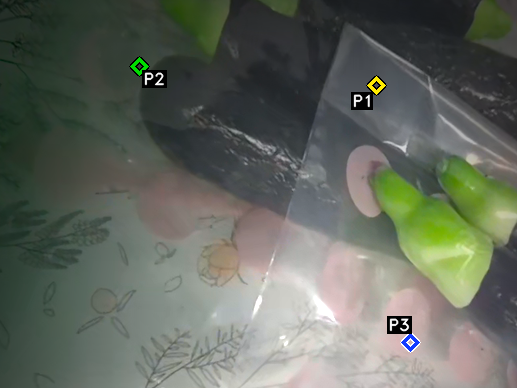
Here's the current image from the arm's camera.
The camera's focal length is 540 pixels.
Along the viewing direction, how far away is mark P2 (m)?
0.252
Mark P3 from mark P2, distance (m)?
0.166
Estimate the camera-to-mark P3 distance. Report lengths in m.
0.238
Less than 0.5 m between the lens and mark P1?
Yep
